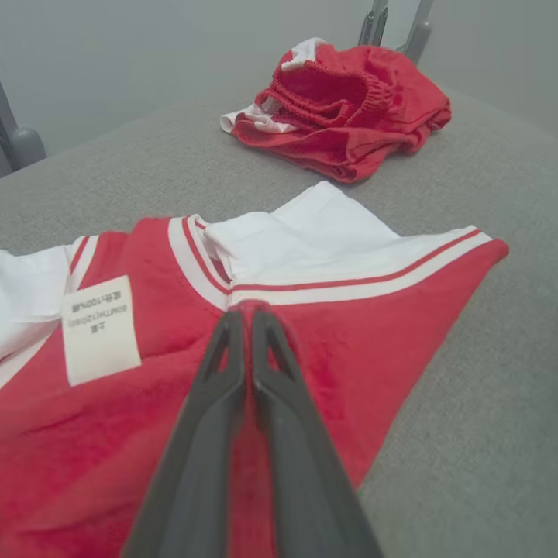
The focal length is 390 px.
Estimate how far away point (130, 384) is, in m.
0.14
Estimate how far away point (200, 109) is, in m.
0.38
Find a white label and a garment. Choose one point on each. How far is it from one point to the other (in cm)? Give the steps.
White label: pixel (98, 324), depth ≈ 17.7 cm
Garment: pixel (350, 107), depth ≈ 30.3 cm
Offset across the image ≈ 21.4 cm
Depth offset = 30.3 − 17.7 = 12.6 cm
Straight-line distance = √(offset across the image² + depth offset²) = √(21.4² + 12.6²) = 24.8 cm
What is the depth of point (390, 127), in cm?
31.4
